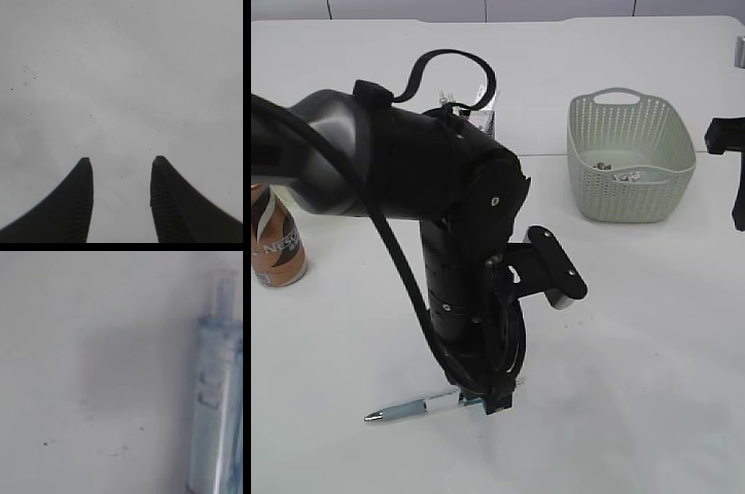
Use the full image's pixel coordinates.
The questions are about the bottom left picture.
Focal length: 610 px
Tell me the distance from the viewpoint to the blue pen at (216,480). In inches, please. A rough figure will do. ~6 in
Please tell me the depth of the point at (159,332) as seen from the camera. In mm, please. ~144 mm
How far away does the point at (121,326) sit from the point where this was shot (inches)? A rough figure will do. ~6 in
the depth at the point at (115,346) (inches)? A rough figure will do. ~6 in
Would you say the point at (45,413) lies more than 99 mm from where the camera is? yes
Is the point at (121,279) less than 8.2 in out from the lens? yes
